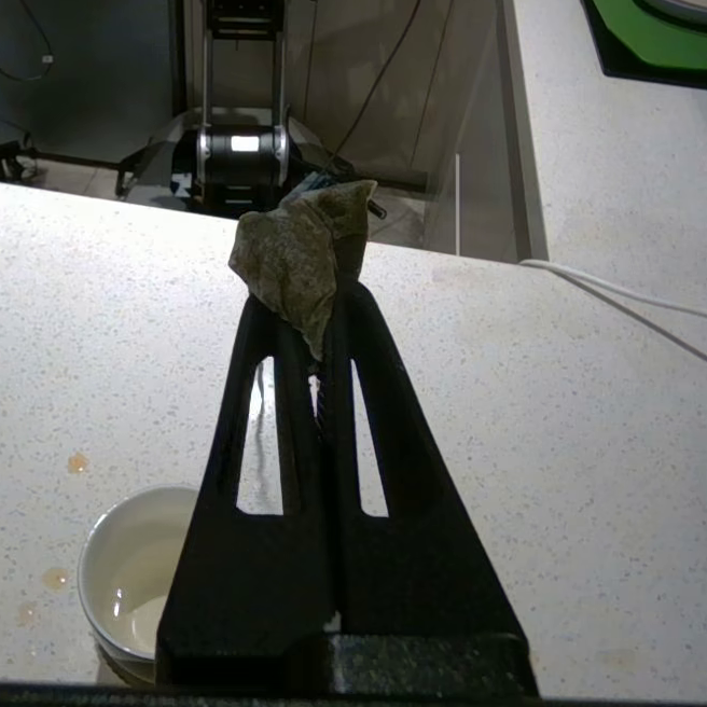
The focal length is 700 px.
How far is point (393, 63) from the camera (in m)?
1.527
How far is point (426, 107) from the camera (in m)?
1.580
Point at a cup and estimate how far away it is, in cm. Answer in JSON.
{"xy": [132, 552], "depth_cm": 36.6}
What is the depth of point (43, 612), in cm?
41.7
